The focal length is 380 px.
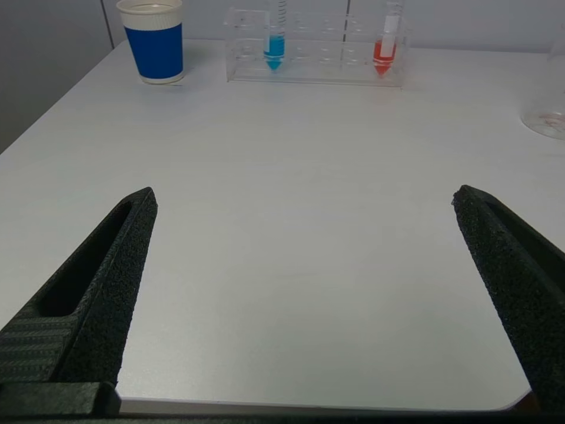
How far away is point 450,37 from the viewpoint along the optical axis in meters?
0.645

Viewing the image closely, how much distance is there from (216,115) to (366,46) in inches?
10.05

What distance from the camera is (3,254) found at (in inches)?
11.01

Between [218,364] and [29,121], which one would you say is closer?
[218,364]

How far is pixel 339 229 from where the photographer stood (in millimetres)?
308

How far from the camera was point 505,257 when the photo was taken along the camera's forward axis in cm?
9.5

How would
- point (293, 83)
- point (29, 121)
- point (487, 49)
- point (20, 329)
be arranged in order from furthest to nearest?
point (29, 121)
point (487, 49)
point (293, 83)
point (20, 329)

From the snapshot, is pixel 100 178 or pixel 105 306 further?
pixel 100 178

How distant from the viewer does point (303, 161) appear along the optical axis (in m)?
0.379

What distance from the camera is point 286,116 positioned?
1.467 ft

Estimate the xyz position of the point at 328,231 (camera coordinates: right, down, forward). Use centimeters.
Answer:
(3.7, 1.5, 30.7)

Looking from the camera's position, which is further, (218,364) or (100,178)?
(100,178)

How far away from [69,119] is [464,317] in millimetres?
440

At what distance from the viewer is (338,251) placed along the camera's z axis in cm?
29.1

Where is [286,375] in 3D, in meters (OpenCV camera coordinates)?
(0.003, 0.094, 0.219)

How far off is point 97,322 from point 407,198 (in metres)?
0.303

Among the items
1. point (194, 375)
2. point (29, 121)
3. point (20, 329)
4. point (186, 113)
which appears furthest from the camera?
point (29, 121)

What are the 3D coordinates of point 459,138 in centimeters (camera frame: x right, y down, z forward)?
(19.8, -8.3, 42.3)

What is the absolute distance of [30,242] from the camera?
0.289 m

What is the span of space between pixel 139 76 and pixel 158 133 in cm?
16.7

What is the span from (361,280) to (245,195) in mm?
127

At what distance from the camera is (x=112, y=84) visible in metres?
0.501

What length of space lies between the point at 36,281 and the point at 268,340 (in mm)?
169
